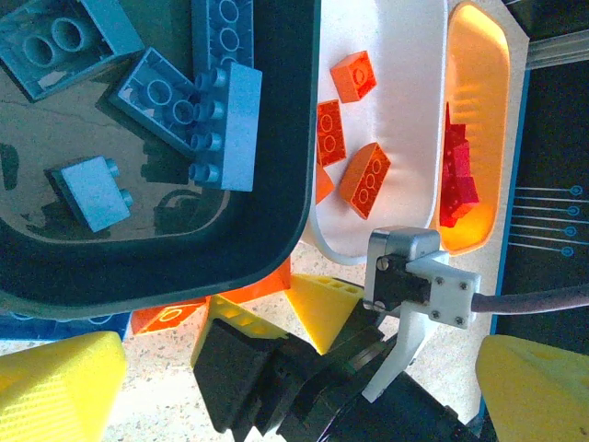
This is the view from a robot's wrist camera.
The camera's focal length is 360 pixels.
(1) Are the camera and the yellow-orange container at (482,55) separated by more than 16 centimetres? Answer yes or no.
Solution: Yes.
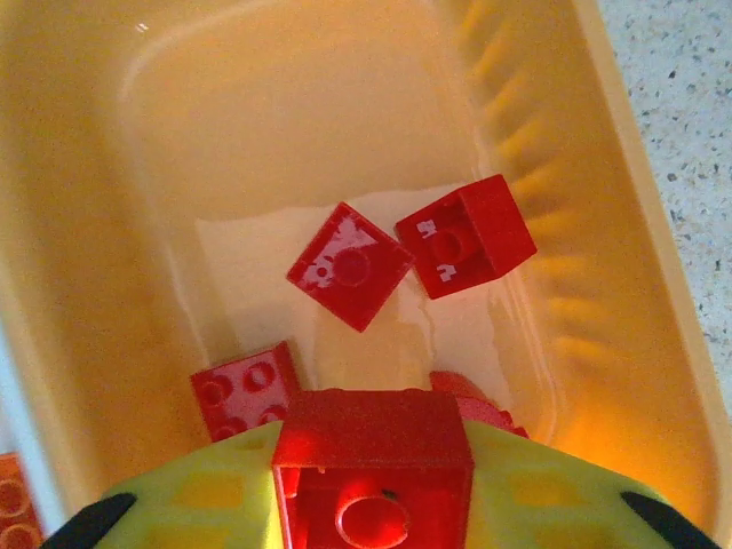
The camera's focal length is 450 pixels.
(2) Are the camera and the red brick at (372,452) separated by more than 4 centimetres? Answer yes or no.
Solution: Yes.
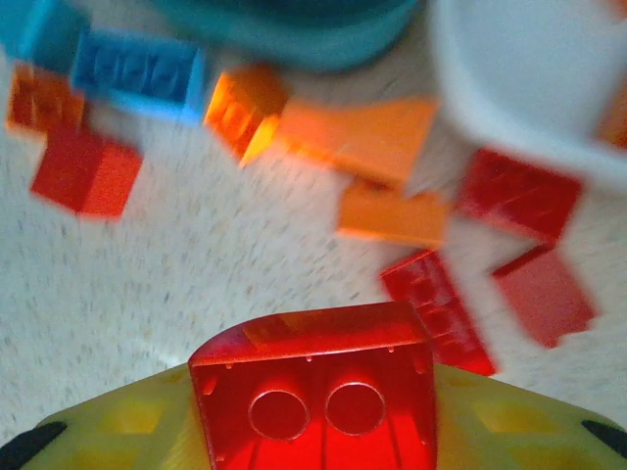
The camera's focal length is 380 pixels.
(3) Are the camera and the red brick at (313,352) separated by more than 4 centimetres? Answer yes or no.
Solution: Yes.
